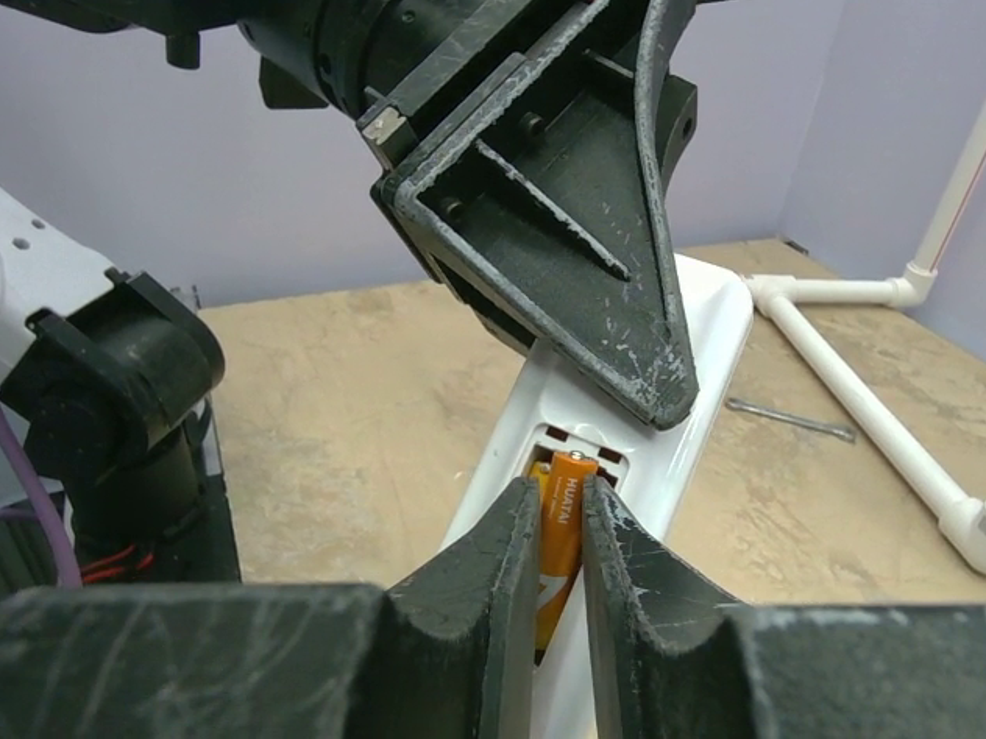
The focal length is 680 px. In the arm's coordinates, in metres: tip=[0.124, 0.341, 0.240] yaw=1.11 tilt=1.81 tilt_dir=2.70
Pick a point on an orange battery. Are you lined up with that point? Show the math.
Orange battery: at (562, 530)
Where the gripper would land if it went straight down: (562, 493)
Error right in the image ≈ 0.000 m
Error up in the image ≈ -0.007 m
Image right, in the arm's axes = (cos(yaw), sin(yaw)) = (cos(1.11), sin(1.11)) = (0.445, 0.896)
Image up, in the arm's axes = (-sin(yaw), cos(yaw)) = (-0.896, 0.445)
Move = error right × image right + error up × image up = 0.000 × (0.445, 0.896) + (-0.007) × (-0.896, 0.445) = (0.006, -0.003) m
Target = tip + move = (0.124, 0.341) + (0.006, -0.003) = (0.130, 0.338) m
Distance to move = √(0.006² + (-0.003)²) = 0.007 m
Lined up (within 0.02 m)? 0.007 < 0.02, so yes
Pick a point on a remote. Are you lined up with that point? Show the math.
Remote: at (712, 326)
Where the gripper would land if it went straight down: (562, 493)
Error right in the image ≈ 0.033 m
Error up in the image ≈ 0.032 m
Image right, in the arm's axes = (cos(yaw), sin(yaw)) = (cos(1.11), sin(1.11)) = (0.445, 0.896)
Image up, in the arm's axes = (-sin(yaw), cos(yaw)) = (-0.896, 0.445)
Move = error right × image right + error up × image up = 0.033 × (0.445, 0.896) + 0.032 × (-0.896, 0.445) = (-0.014, 0.044) m
Target = tip + move = (0.124, 0.341) + (-0.014, 0.044) = (0.110, 0.385) m
Distance to move = √((-0.014)² + 0.044²) = 0.046 m
Lined up (within 0.02 m)? 0.046 ≥ 0.02, so no
